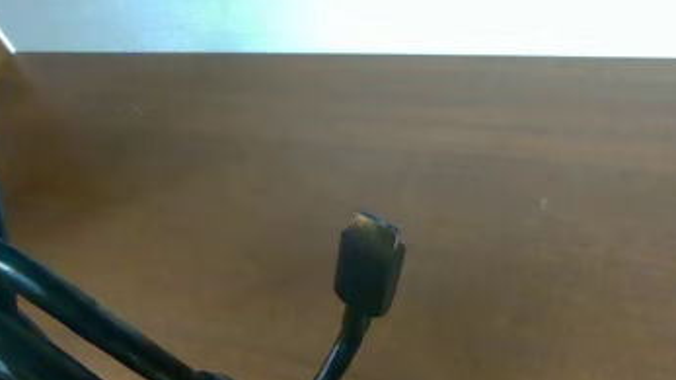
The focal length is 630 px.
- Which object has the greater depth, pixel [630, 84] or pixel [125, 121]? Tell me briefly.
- Farther: pixel [125, 121]
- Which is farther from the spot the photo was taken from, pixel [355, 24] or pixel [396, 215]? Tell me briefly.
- The more distant is pixel [355, 24].
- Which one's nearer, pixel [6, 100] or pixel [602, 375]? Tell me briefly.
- Pixel [602, 375], it seems.
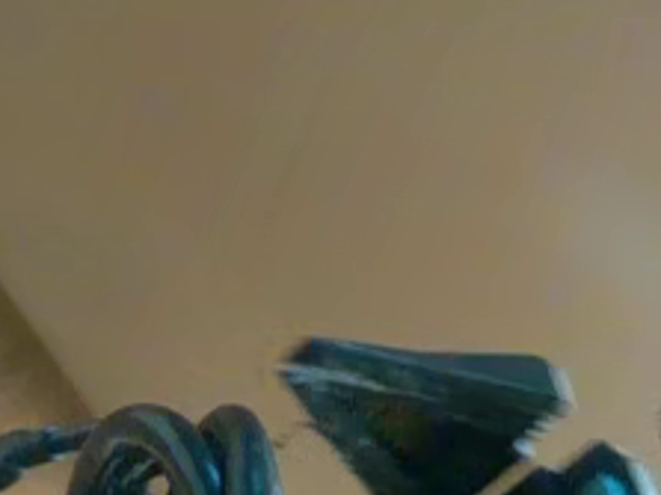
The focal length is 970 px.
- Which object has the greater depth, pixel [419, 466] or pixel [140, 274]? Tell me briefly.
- Farther: pixel [140, 274]
